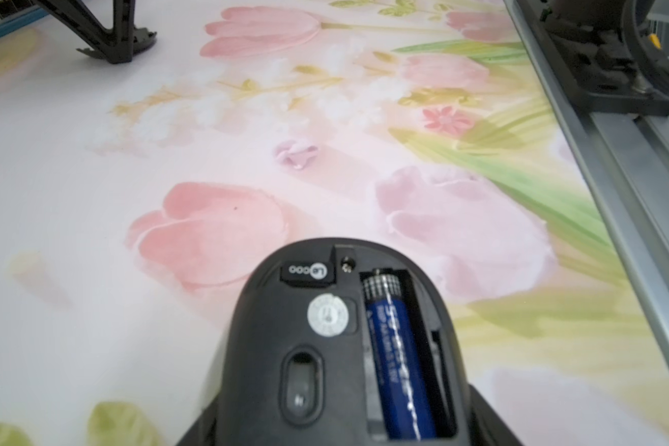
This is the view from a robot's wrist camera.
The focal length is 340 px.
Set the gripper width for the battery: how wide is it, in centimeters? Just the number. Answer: 1.0
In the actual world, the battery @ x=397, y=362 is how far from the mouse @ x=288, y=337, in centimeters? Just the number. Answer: 2.4
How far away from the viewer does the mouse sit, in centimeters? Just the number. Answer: 7.5
